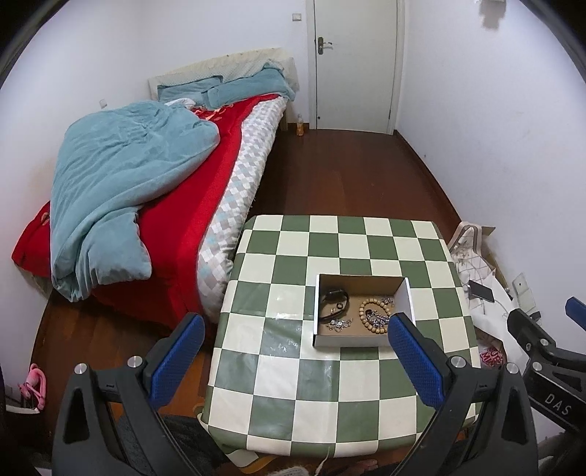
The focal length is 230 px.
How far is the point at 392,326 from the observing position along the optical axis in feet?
0.345

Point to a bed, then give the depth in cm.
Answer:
[205,190], 65.8 cm

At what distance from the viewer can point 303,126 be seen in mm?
2098

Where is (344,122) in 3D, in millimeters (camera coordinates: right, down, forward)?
(530, -1362, 2112)

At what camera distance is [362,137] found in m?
2.054

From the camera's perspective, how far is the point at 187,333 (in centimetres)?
9.1

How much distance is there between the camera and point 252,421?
0.993ft

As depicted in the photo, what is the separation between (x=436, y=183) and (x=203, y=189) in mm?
1583

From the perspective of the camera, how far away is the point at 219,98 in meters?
1.521

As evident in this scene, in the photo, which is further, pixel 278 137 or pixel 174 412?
pixel 278 137

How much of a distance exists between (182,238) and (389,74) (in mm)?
2371

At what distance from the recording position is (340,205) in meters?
1.345

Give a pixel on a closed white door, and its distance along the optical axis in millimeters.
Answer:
(355, 66), 1594 millimeters

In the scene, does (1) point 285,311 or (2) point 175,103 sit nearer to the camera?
(1) point 285,311

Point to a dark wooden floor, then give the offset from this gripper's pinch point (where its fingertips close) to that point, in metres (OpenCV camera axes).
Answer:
(348, 176), offset (0.394, -0.565, 1.433)

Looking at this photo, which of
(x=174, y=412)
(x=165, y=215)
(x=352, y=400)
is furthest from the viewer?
(x=174, y=412)

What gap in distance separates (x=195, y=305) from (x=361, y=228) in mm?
491

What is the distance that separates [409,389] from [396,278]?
22.6 cm

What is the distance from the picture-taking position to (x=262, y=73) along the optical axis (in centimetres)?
158.2

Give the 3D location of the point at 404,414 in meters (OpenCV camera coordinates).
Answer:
(0.202, 0.304, 0.291)
